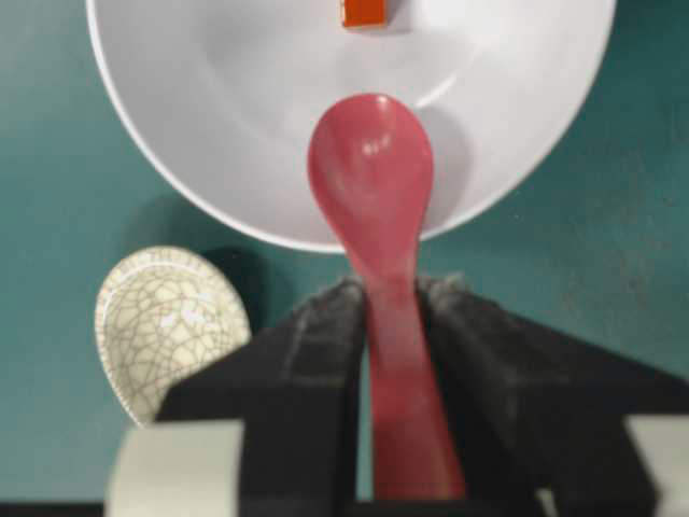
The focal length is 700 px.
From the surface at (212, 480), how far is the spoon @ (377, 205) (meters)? My estimate is 0.122 m.
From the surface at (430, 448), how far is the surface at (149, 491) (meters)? My estimate is 0.063 m.
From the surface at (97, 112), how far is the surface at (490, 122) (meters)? My estimate is 0.160 m.
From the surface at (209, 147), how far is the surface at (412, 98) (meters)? My estimate is 0.075 m.
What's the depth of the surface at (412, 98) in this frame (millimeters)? Close to 252 mm.
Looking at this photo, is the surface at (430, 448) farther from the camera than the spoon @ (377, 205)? No.
